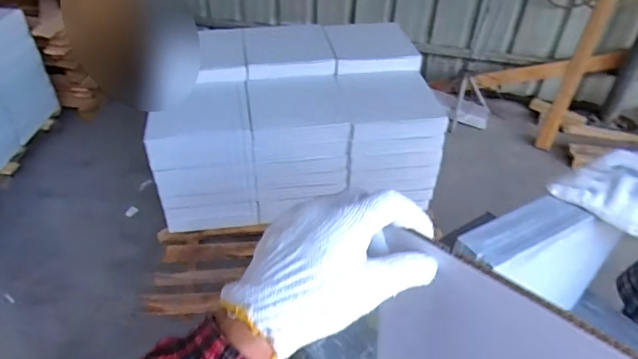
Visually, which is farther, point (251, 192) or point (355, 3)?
point (355, 3)

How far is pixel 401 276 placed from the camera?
0.305m

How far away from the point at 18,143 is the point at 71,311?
65.1 cm

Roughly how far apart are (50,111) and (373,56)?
126.6 cm

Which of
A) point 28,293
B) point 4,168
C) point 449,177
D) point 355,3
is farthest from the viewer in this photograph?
point 355,3

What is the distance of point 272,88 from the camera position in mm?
1544

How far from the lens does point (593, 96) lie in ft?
7.978

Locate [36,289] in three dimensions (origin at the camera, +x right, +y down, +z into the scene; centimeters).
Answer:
(-87.5, 34.2, 145.5)

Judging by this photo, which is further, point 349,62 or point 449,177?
point 449,177

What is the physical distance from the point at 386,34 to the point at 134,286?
1275mm

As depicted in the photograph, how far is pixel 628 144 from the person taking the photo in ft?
7.265

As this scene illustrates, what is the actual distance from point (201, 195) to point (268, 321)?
129.0 cm

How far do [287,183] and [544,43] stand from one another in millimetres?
1628

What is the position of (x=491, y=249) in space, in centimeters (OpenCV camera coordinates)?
(19.4, 7.8, 52.7)

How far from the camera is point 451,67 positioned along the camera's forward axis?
247.2 centimetres

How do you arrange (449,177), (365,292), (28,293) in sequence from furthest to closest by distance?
(449,177), (28,293), (365,292)

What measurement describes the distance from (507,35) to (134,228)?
1.937 meters

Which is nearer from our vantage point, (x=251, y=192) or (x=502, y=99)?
(x=251, y=192)

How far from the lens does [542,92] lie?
96.25 inches

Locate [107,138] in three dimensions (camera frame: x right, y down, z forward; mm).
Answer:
(-822, -159, 1824)

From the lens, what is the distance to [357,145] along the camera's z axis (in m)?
1.470

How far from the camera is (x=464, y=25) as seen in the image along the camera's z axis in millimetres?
2289

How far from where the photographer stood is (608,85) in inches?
93.89
